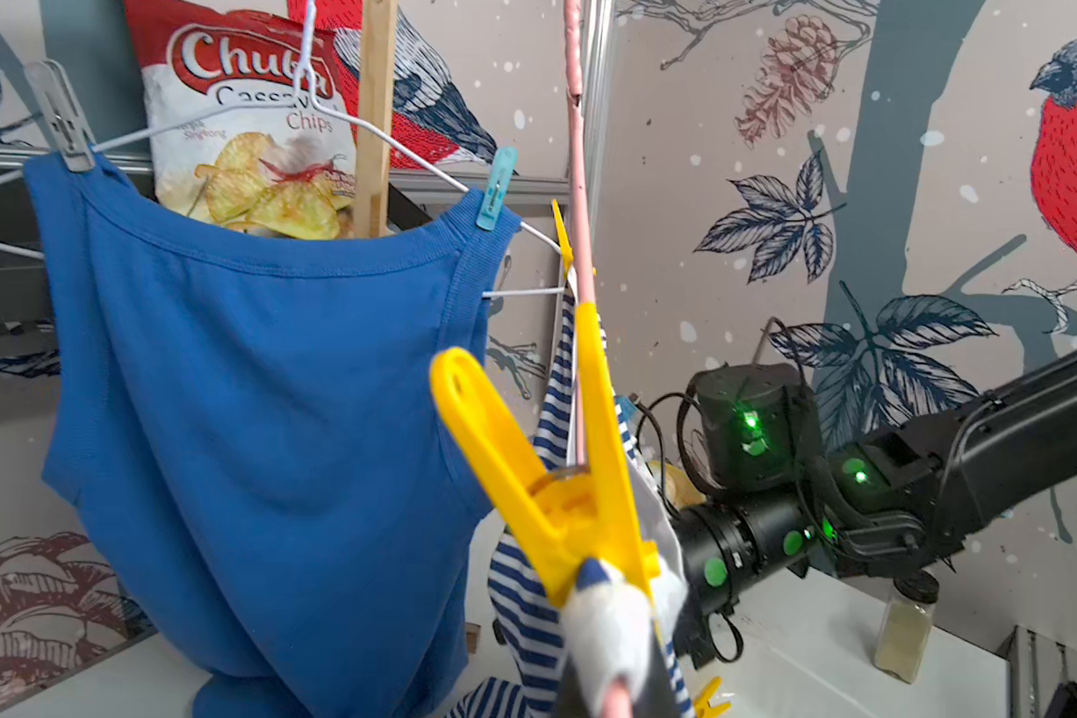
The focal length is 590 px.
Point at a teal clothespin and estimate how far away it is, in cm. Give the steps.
Position in the image: (499, 194)
Opposite edges: (484, 229), (508, 148)
Size in the image = √((508 - 484)² + (229 - 148)²) = 84 px
Physical size ≈ 5.5 cm
Depth = focal length · physical size / size in the image = 590 · 5.5 / 84 = 38.6 cm
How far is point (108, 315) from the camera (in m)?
0.355
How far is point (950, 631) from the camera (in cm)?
78.8
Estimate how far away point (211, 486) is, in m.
0.394
